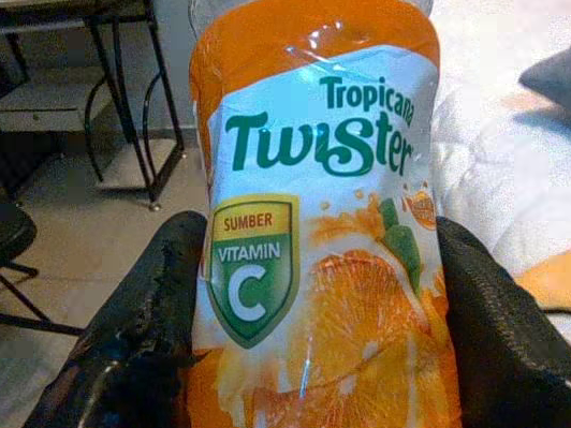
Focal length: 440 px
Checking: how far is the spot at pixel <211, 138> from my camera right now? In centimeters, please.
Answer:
7.6 centimeters
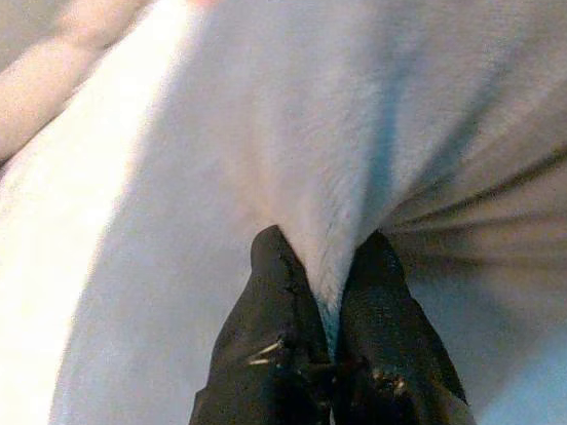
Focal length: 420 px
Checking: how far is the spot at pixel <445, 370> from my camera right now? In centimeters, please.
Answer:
6.1 centimeters
